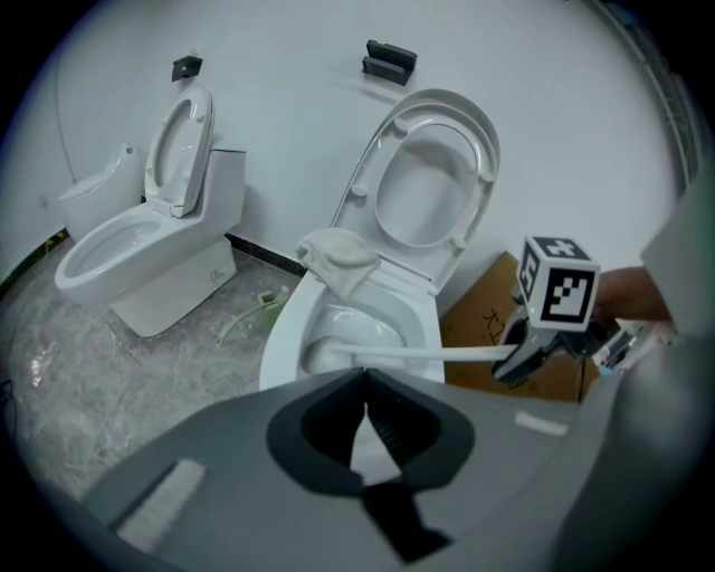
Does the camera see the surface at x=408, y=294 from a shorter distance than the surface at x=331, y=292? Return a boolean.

false

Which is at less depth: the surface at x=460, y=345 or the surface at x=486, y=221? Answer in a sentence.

Of the surface at x=460, y=345 and the surface at x=486, y=221, the shallower in depth is the surface at x=486, y=221.

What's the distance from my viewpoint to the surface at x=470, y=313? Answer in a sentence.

Along the camera's viewing axis, the surface at x=470, y=313 is 72.8 centimetres out.

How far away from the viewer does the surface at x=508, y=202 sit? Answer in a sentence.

The surface at x=508, y=202 appears at a camera distance of 53.7 centimetres.

